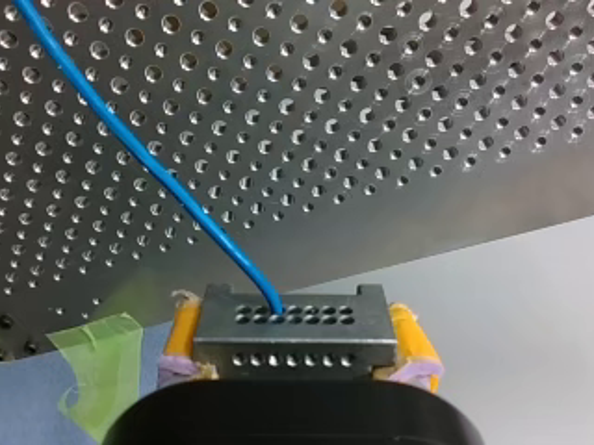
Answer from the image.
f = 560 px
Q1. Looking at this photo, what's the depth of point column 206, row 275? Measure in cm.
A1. Somewhere near 38.6 centimetres.

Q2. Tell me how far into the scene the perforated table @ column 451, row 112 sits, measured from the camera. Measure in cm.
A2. Close to 31.3 centimetres.

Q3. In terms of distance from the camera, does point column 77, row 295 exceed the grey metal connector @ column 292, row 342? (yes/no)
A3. Yes

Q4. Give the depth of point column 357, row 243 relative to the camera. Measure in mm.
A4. Roughly 372 millimetres from the viewpoint.

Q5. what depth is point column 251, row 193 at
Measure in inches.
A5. 13.5 inches from the camera.

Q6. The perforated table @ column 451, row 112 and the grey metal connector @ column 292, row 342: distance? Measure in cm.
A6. Around 23.4 centimetres.

